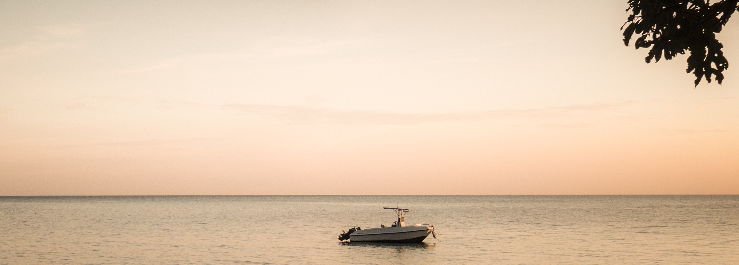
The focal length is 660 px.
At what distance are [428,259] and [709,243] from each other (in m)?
30.9

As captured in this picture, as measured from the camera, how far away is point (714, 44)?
24.8ft

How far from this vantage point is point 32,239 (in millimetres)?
61568

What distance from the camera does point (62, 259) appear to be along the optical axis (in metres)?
43.9

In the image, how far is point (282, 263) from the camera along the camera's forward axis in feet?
148

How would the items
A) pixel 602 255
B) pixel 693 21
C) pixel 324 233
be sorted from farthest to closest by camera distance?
pixel 324 233 → pixel 602 255 → pixel 693 21

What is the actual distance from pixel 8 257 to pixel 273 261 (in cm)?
1910

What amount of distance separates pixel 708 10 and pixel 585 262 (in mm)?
42875

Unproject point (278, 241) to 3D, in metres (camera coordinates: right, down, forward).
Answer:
(-9.18, 10.88, 65.53)

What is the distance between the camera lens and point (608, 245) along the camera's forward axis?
207 feet

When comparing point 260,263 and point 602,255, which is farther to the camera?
point 602,255

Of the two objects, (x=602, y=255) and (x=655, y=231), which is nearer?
(x=602, y=255)

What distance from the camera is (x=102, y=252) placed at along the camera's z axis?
1968 inches

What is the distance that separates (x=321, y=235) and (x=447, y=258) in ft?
91.1

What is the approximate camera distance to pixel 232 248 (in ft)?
183

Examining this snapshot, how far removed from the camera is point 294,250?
181 ft

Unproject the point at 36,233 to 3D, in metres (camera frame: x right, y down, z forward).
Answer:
(-37.27, 11.36, 69.54)

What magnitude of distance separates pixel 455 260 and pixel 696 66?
142ft

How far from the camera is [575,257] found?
51.1m

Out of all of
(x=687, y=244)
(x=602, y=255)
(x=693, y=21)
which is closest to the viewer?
(x=693, y=21)

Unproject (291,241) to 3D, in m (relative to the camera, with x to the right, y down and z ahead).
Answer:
(-7.87, 10.84, 65.08)

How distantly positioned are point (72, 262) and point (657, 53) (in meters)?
42.3
